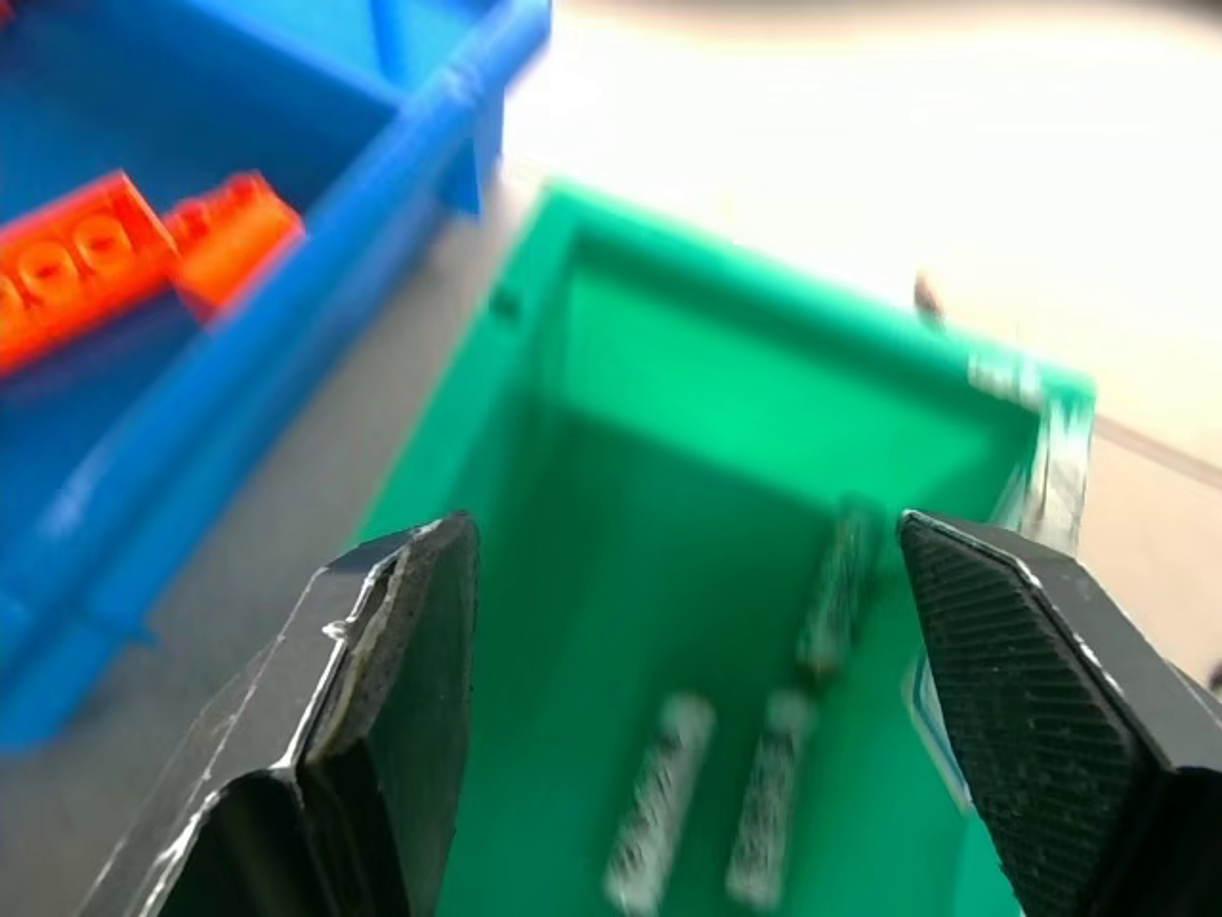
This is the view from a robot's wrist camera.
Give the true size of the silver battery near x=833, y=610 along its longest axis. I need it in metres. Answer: 0.050 m.
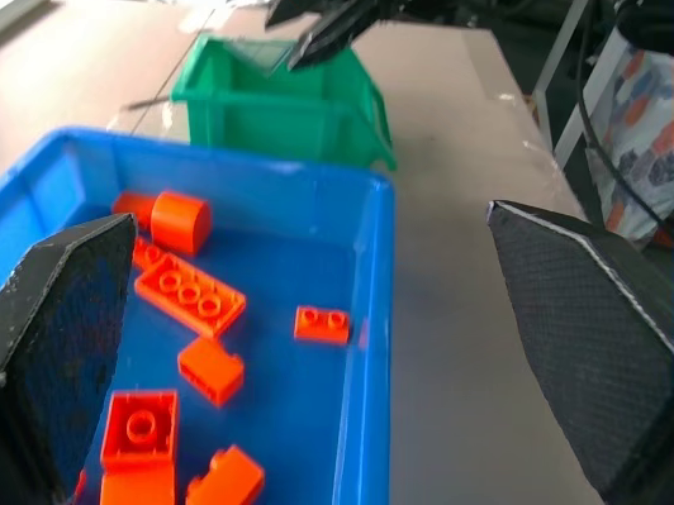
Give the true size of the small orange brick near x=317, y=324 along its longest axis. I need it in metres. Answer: 0.029 m.
